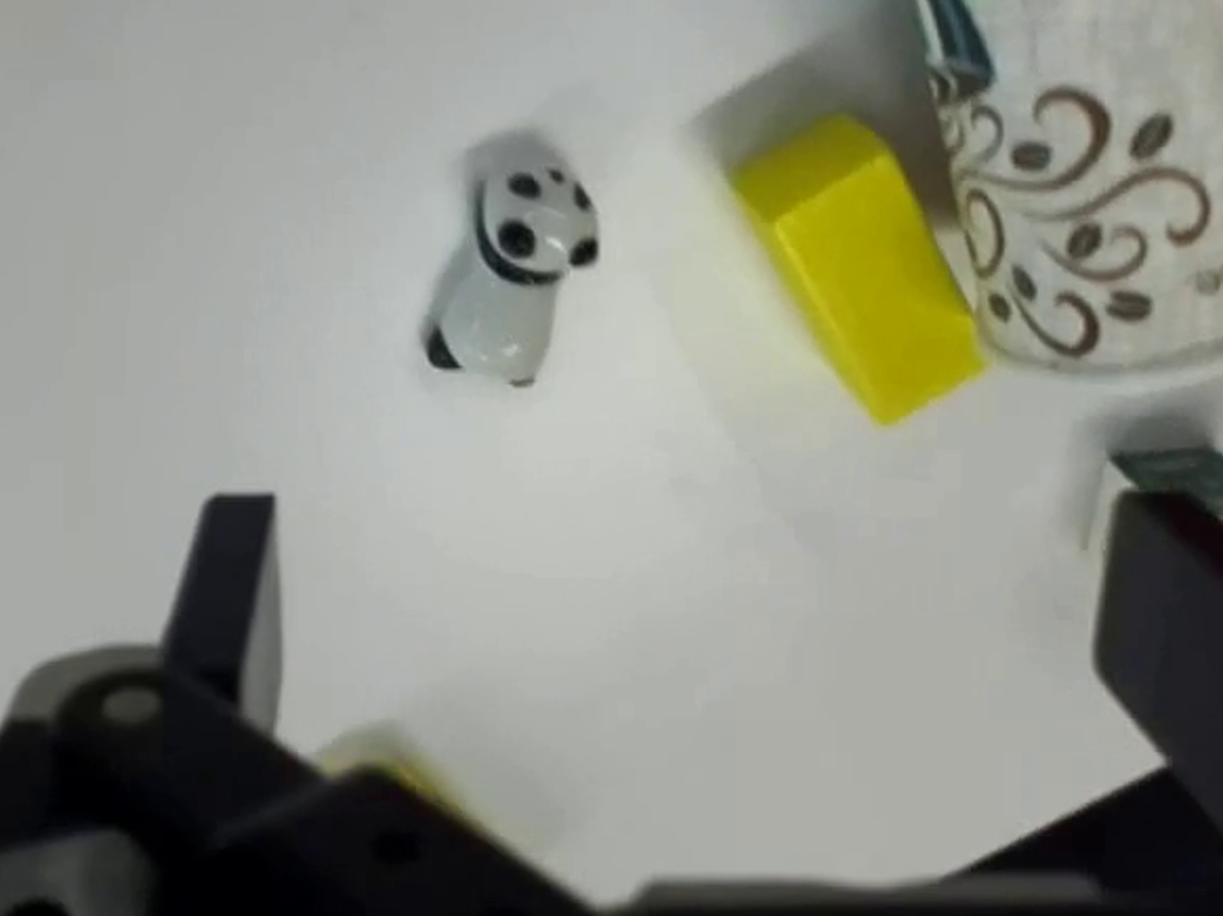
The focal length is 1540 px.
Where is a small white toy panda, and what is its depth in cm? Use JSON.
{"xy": [534, 209], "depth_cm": 34.1}
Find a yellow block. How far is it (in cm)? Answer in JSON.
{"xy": [824, 192], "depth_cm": 31.7}
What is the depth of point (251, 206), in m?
0.335
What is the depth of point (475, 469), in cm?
37.4
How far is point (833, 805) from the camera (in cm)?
44.2
